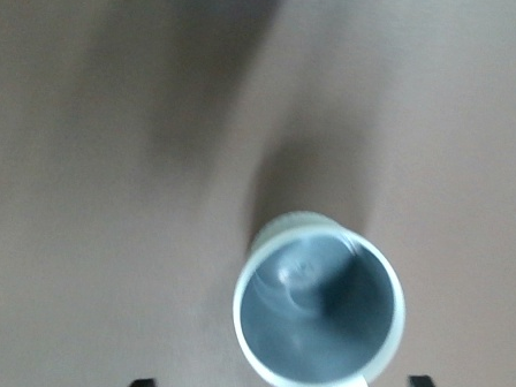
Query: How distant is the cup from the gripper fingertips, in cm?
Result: Approximately 11.7 centimetres
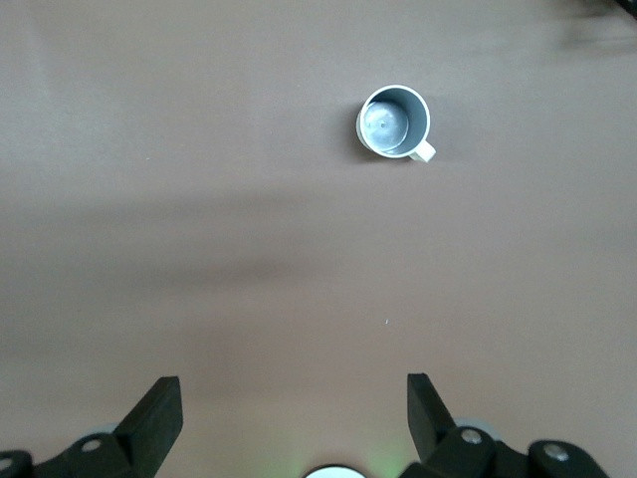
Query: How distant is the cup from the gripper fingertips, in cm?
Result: Approximately 44.3 centimetres
